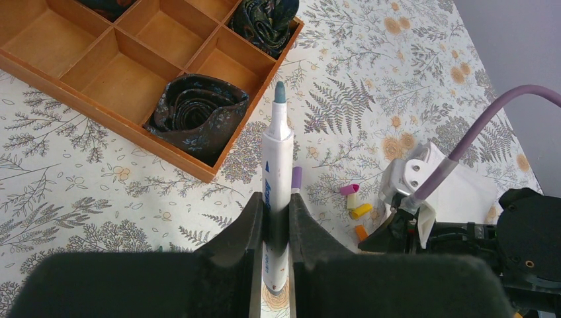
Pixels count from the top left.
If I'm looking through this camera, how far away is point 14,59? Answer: 25.6cm
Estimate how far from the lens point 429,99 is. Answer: 54.5cm
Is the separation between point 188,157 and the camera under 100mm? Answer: nope
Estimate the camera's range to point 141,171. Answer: 31.7cm
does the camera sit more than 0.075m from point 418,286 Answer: nope
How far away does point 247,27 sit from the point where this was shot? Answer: 35.5cm
